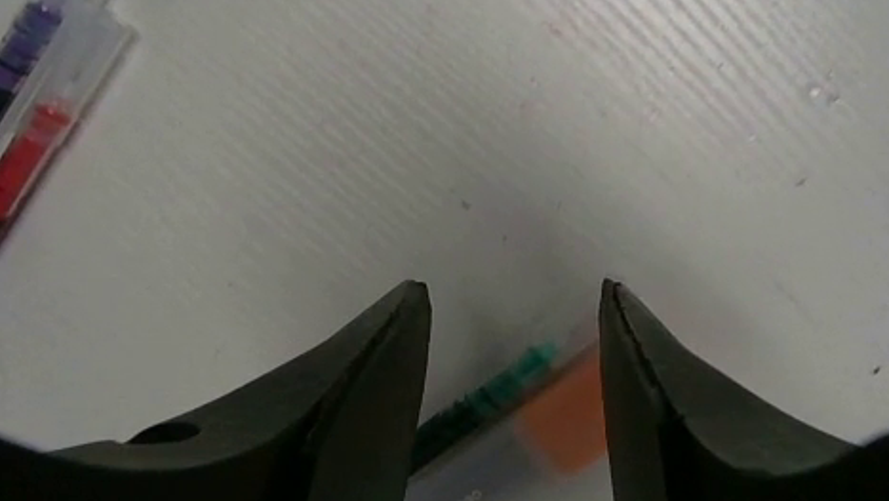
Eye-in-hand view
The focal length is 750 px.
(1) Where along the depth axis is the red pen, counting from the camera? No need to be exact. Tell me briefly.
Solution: Relative to the camera, the red pen sits at a depth of 196 mm.
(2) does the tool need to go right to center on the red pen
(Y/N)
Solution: N
